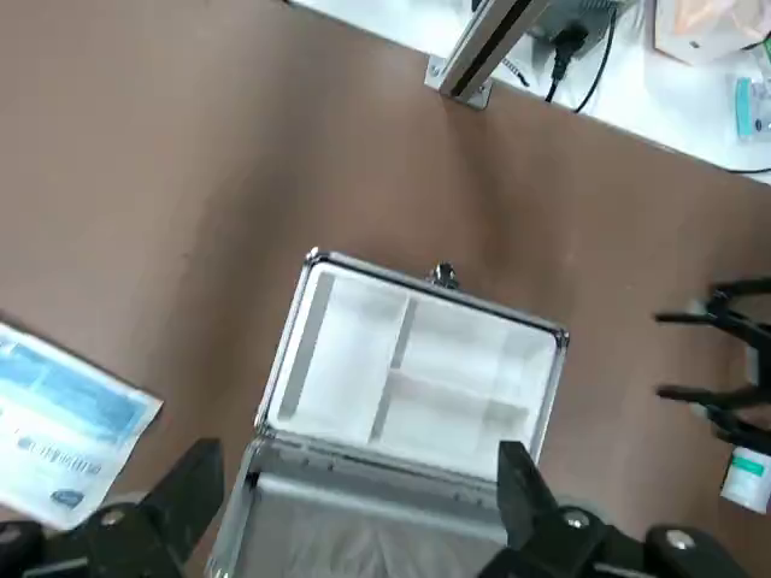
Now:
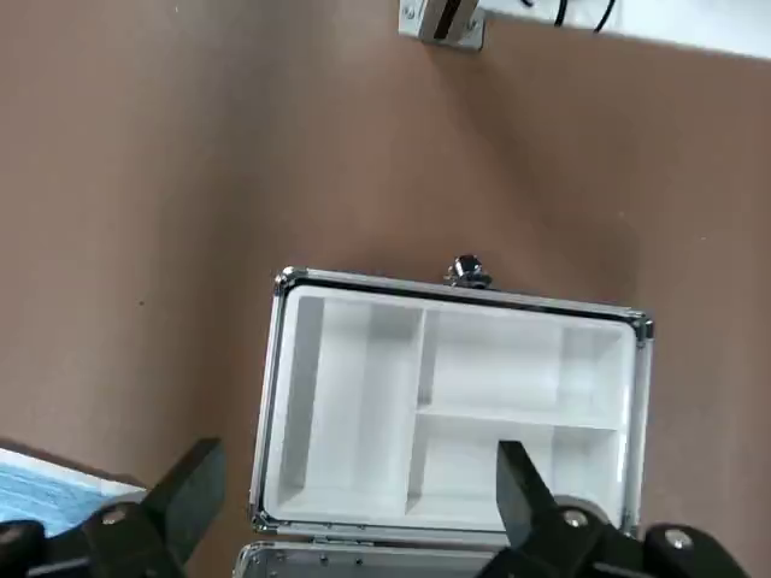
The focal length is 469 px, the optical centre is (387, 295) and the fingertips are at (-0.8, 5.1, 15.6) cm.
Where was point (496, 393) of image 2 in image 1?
[449, 370]
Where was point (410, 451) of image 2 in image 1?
[378, 400]
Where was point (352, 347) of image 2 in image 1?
[349, 315]
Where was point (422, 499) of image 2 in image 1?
[381, 436]
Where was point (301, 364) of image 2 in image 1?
[311, 320]
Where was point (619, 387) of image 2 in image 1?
[539, 382]
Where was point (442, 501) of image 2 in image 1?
[396, 441]
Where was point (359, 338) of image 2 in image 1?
[356, 309]
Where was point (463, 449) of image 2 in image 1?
[417, 407]
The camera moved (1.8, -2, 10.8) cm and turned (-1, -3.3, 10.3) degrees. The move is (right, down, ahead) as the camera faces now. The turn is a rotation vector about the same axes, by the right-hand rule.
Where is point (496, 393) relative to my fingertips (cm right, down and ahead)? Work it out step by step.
Same point in image 1: (449, 370)
Lens distortion: small
Corrected for the turn = (449, 370) rotated by (1, 3.3, -10.3) degrees = (488, 348)
Disparity in y = 348 - 393 = -45 px
Pixels from centre = 348 - 295 = 53 px
Depth = (focal length × move down - pixels from centre × move ahead) / disparity = (469 × (-2) - 53 × 10.8) / (-45) = (-938 - 572.4) / (-45) = -1510.4 / (-45) = 33.6 cm
Right of the camera = (x - centre x) × depth / focal length = (496 - 387) × 33.6 / 469 = 7.8 cm
Down from the camera = (y - centre y) × depth / focal length = (393 - 295) × 33.6 / 469 = 7.0 cm
From the fingertips = (right, down, depth) - fingertips = (7.8, 7.0, 33.6) - (-0.8, 5.1, 15.6) = (8.6, 1.9, 18.0) cm
Is that point where the fingertips would close? no
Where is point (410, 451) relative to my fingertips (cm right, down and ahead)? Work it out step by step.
Same point in image 1: (378, 400)
Lens distortion: small
Corrected for the turn = (378, 400) rotated by (1, 3.3, -10.3) degrees = (423, 389)
Disparity in y = 389 - 451 = -62 px
Pixels from centre = 389 - 295 = 94 px
Depth = (focal length × move down - pixels from centre × move ahead) / disparity = (469 × (-2) - 94 × 10.8) / (-62) = (-938 - 1015.2) / (-62) = -1953.2 / (-62) = 31.5 cm
Right of the camera = (x - centre x) × depth / focal length = (410 - 387) × 31.5 / 469 = 1.5 cm
Down from the camera = (y - centre y) × depth / focal length = (451 - 295) × 31.5 / 469 = 10.5 cm
From the fingertips = (right, down, depth) - fingertips = (1.5, 10.5, 31.5) - (-0.8, 5.1, 15.6) = (2.3, 5.4, 15.9) cm
Is that point where the fingertips would close? no
